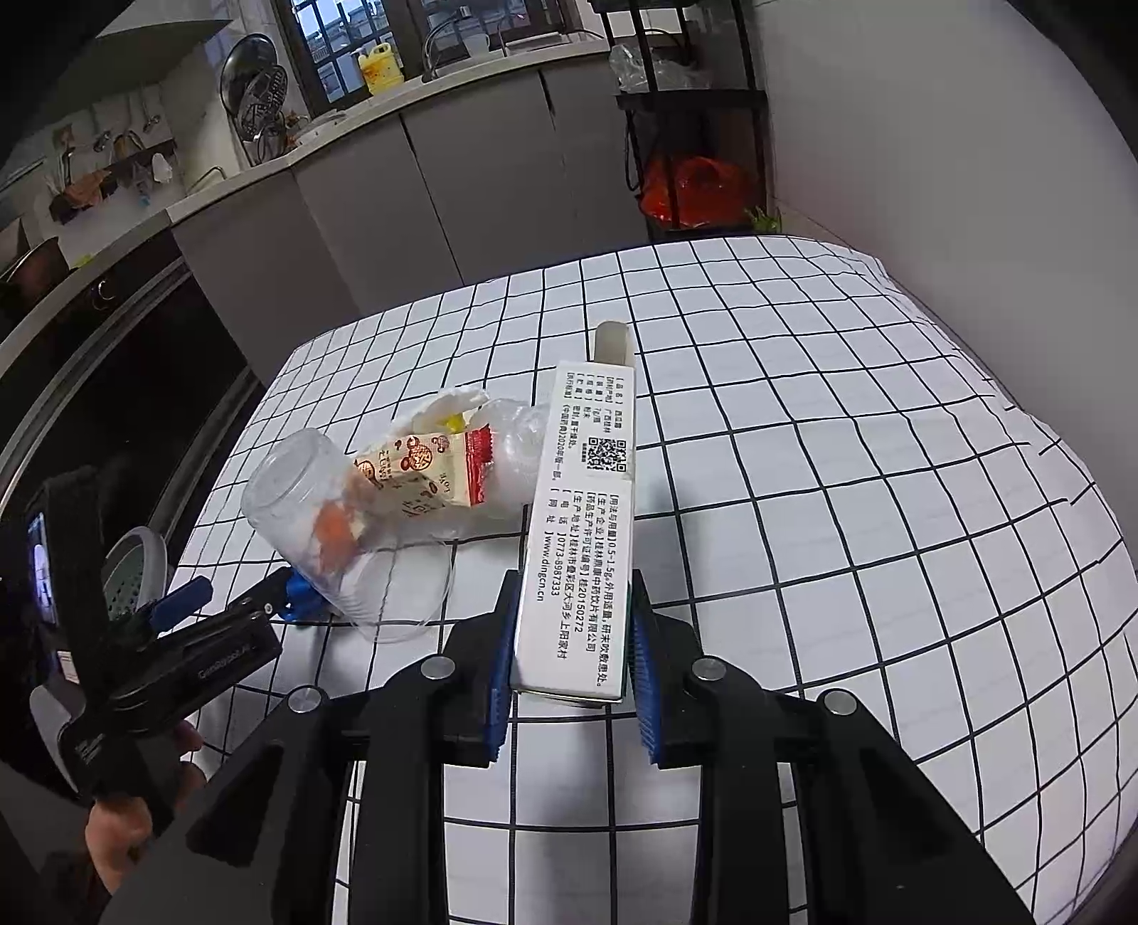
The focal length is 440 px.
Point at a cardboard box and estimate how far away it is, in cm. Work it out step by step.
Position in the image: (578, 551)
Edges: (532, 506), (632, 515)
Size in pixels = √((632 - 532)² + (515 - 506)²) = 100 px
Real size ≈ 2.5 cm
Depth = focal length · real size / size in pixels = 440 · 2.5 / 100 = 11.0 cm
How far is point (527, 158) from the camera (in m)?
0.851
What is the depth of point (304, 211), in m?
0.860
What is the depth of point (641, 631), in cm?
9.3
